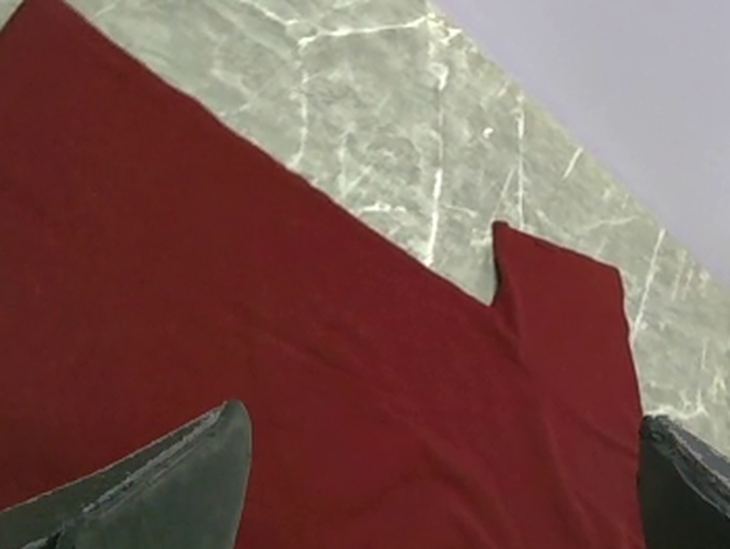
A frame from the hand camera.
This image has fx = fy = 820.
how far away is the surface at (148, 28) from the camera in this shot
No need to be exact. About 52 centimeters
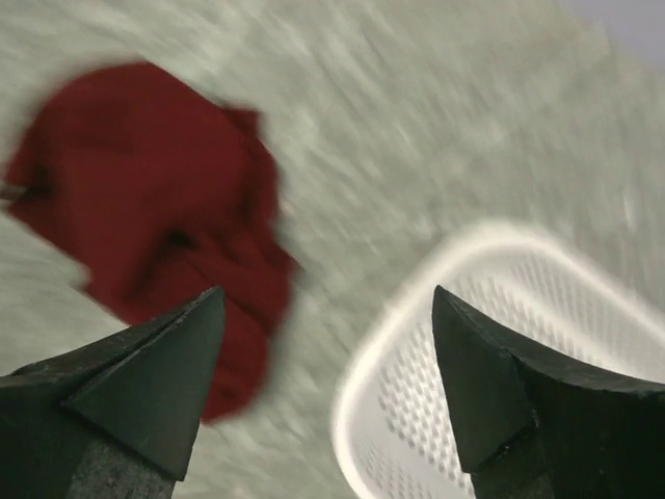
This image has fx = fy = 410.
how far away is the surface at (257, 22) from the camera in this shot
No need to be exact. About 41 centimeters
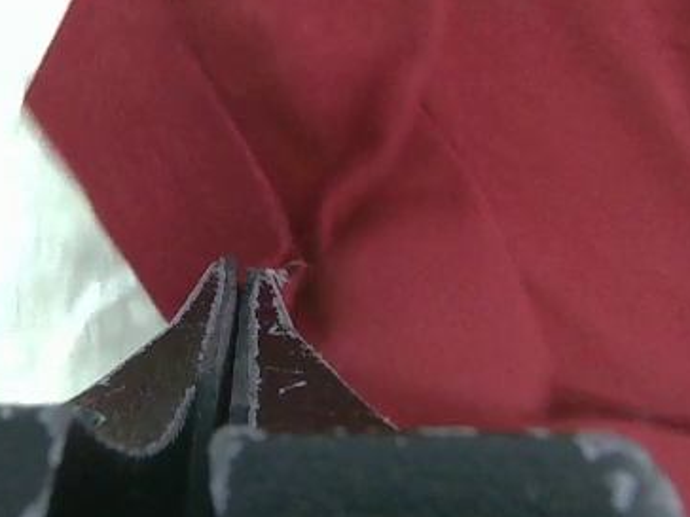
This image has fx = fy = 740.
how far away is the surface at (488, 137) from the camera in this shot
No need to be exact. About 26 centimeters
